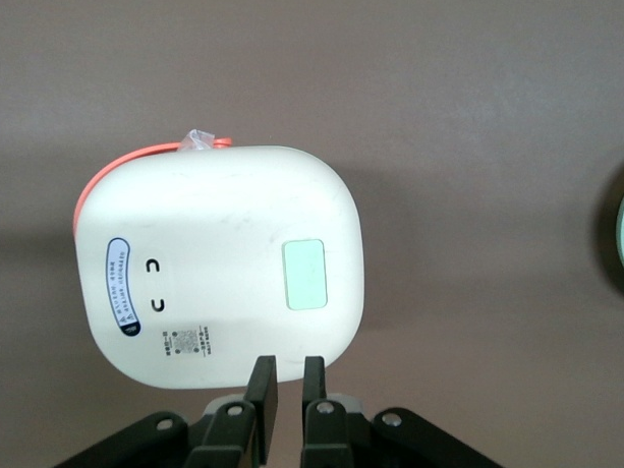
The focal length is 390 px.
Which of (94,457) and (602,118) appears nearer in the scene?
(94,457)

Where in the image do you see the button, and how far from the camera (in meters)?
(304,275), 0.244 meters

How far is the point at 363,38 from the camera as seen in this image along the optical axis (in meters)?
0.396

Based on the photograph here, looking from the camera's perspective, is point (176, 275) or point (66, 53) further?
point (66, 53)

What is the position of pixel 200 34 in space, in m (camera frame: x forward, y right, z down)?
(0.396, -0.113, -0.203)

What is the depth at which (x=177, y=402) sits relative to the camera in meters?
0.461

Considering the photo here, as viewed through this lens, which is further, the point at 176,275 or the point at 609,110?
the point at 609,110

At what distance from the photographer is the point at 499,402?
460 millimetres

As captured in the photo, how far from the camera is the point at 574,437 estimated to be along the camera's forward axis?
1.534 feet

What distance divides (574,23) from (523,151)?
5.32 inches

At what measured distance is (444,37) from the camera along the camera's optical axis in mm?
395

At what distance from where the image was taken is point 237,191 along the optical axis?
0.778 ft

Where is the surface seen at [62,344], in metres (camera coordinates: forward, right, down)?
(0.449, -0.284, 0.126)

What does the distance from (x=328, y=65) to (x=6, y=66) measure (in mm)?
327

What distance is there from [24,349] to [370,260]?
40.5 centimetres

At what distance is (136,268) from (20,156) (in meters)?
0.284

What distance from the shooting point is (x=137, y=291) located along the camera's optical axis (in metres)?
0.245

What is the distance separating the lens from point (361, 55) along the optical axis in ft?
1.308
